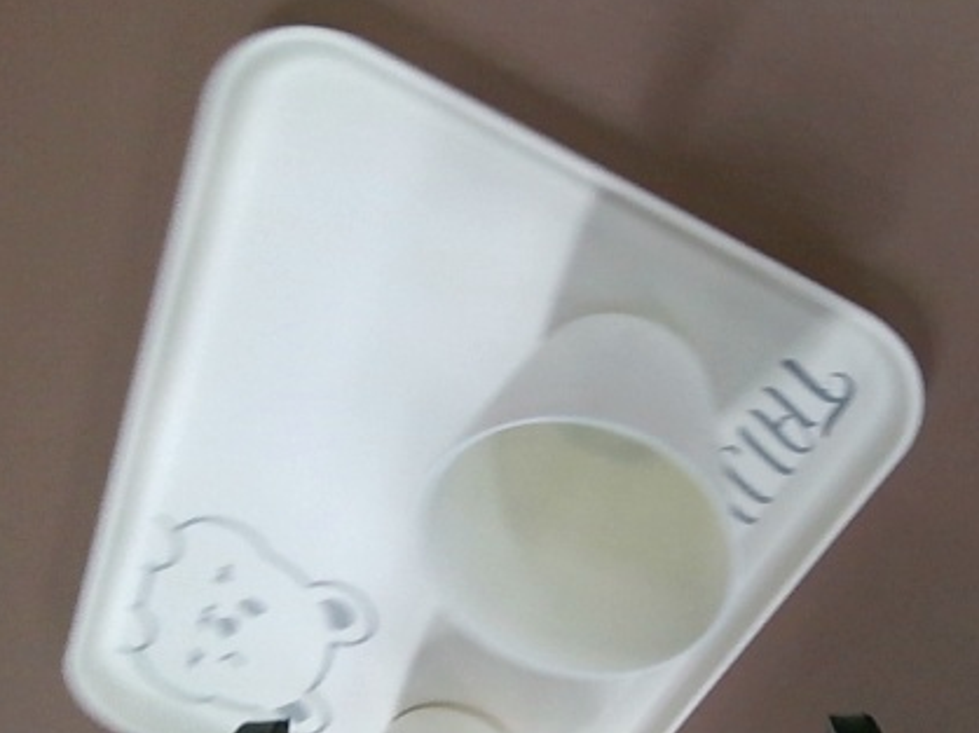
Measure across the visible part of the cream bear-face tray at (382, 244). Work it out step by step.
Physical size ≈ 22.3 cm
Edges: (145, 335), (738, 651)
Size in the image = √((738 − 145)² + (651 − 335)²) = 672 px
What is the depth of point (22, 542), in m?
0.35
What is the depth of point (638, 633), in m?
0.23
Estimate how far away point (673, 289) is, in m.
0.27
